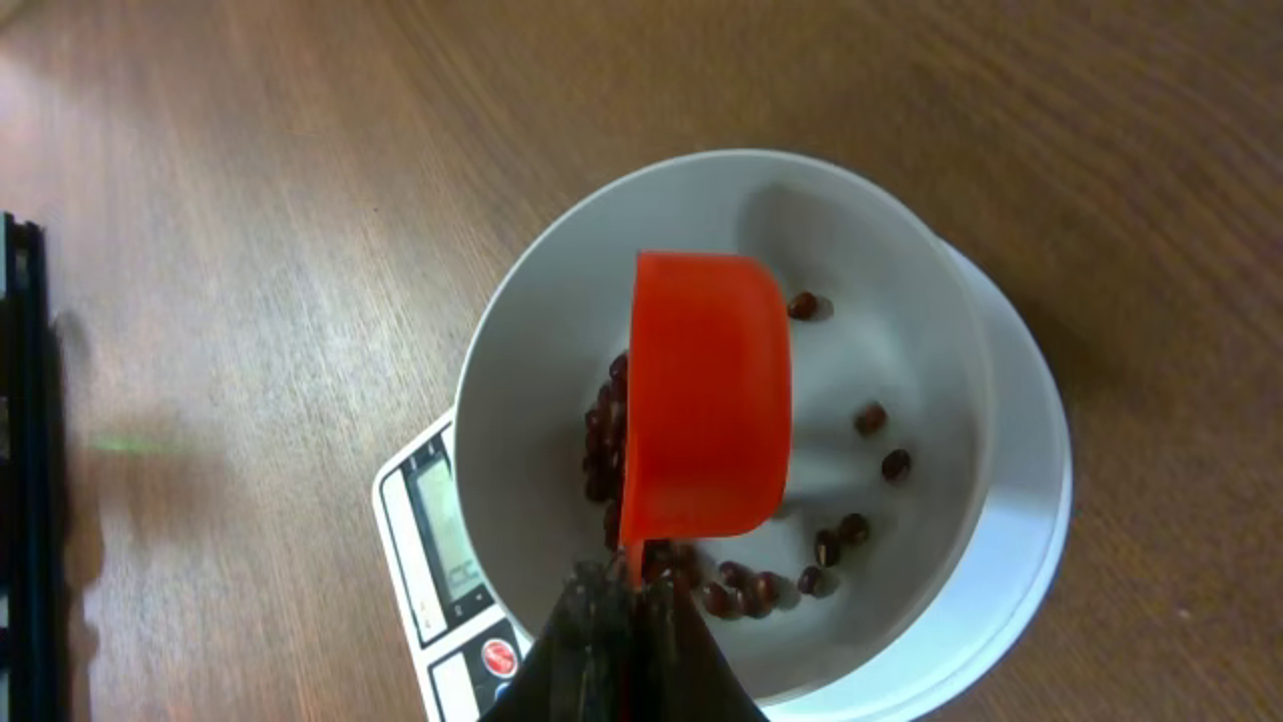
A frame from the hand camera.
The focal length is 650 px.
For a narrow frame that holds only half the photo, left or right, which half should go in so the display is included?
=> left
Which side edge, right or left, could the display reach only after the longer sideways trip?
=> right
